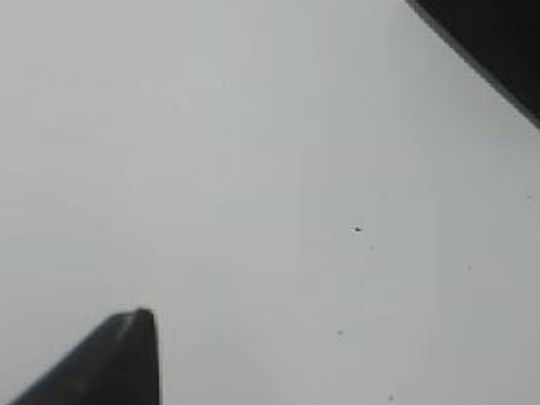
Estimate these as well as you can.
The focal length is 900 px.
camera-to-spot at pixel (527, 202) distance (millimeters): 395
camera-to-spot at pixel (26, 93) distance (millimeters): 457
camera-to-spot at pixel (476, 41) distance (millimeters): 440
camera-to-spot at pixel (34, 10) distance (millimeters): 498
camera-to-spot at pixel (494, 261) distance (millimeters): 377
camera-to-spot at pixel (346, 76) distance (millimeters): 452
